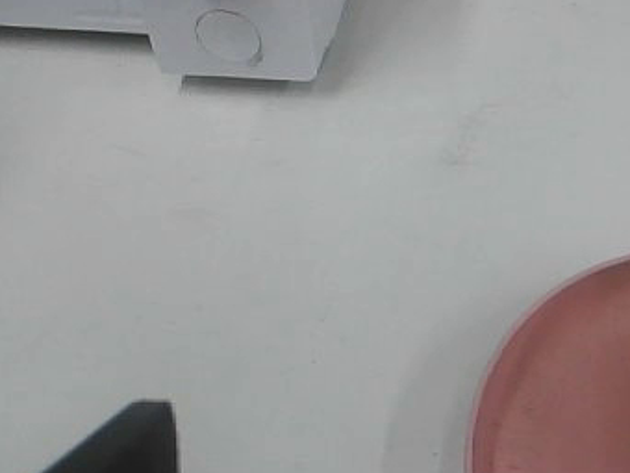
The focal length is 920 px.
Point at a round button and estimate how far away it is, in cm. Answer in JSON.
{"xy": [228, 36], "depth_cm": 51.2}
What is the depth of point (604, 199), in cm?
48.2
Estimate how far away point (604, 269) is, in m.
0.41
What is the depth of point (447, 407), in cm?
40.1
